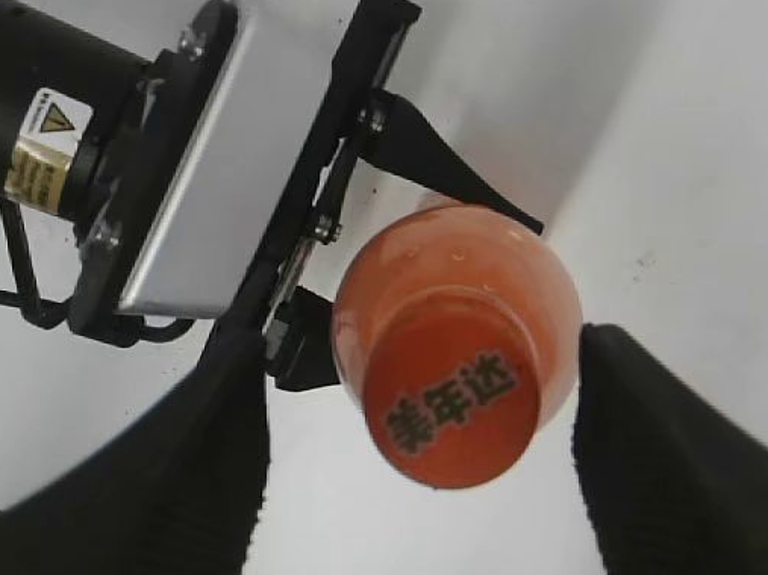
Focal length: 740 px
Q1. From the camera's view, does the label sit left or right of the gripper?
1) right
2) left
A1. 2)

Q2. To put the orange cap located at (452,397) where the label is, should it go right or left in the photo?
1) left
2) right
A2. 1)

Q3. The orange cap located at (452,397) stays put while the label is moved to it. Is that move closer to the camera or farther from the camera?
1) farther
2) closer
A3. 2)

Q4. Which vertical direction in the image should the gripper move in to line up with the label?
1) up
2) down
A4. 1)

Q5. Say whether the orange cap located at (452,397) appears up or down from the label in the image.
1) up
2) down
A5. 2)

